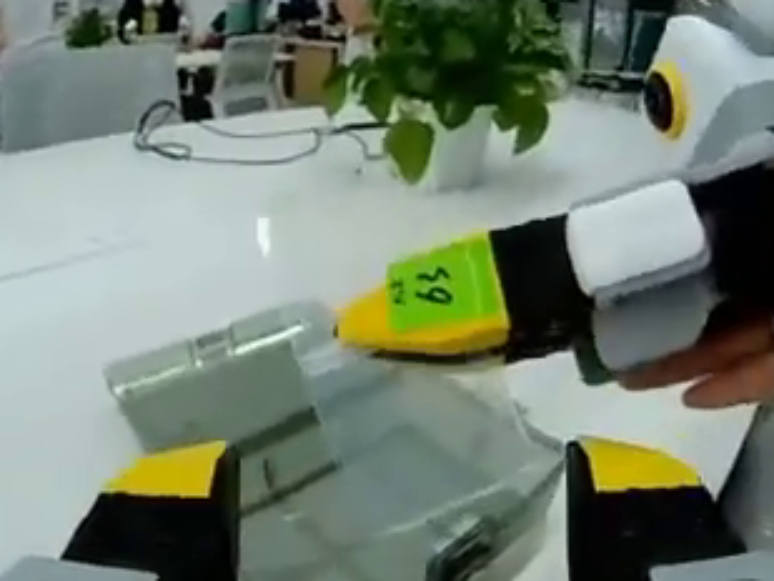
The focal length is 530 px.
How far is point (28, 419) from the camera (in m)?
0.269
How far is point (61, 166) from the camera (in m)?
0.802
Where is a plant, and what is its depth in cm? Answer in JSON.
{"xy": [454, 56], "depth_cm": 66.8}
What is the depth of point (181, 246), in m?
0.539
